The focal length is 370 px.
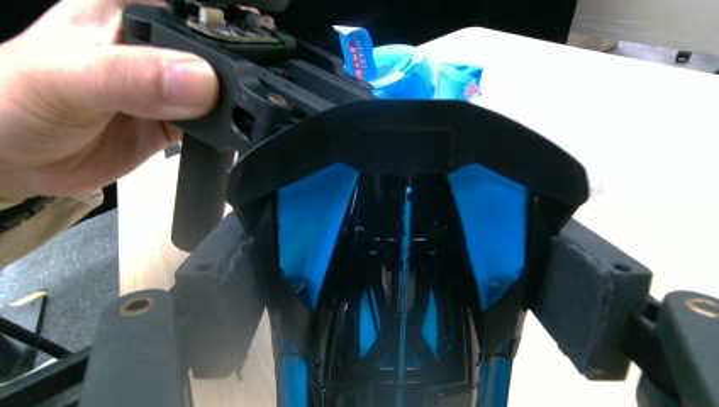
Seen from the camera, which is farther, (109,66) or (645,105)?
(645,105)

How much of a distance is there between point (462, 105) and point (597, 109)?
39.2 centimetres

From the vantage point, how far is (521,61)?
0.491 m

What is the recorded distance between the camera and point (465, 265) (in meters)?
0.078

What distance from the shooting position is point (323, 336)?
8.2 cm

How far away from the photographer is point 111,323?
58 mm

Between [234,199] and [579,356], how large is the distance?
0.074 meters

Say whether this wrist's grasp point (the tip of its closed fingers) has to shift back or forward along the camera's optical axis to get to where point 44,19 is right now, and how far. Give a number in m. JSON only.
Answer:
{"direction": "forward", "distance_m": 0.028}

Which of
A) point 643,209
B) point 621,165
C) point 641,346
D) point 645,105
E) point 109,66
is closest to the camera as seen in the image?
point 641,346

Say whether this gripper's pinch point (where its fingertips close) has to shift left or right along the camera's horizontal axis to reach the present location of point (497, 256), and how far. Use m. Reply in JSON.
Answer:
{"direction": "right", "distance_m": 0.020}

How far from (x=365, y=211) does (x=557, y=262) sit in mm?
41

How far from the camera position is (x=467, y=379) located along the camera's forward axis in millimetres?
82

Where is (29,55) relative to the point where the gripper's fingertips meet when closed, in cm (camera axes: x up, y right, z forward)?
(5.4, -11.5, 0.6)

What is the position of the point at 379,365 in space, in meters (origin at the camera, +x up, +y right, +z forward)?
(-0.037, 0.005, 0.083)

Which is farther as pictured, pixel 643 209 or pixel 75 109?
pixel 643 209

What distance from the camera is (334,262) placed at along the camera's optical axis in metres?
0.077

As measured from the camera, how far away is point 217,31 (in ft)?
0.403

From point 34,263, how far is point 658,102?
2011 millimetres

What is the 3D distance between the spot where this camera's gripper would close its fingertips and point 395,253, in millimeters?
35

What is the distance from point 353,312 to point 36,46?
14.2 centimetres

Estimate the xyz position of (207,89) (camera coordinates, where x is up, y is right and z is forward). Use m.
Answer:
(0.034, -0.045, 0.109)

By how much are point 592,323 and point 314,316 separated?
0.177 ft

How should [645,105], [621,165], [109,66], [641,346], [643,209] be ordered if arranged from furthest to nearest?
[645,105]
[621,165]
[643,209]
[109,66]
[641,346]

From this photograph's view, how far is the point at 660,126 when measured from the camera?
0.333m

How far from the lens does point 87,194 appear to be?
7.28 inches

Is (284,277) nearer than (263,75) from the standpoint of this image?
Yes

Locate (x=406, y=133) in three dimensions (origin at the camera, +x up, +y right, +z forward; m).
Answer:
(0.012, 0.008, 0.064)
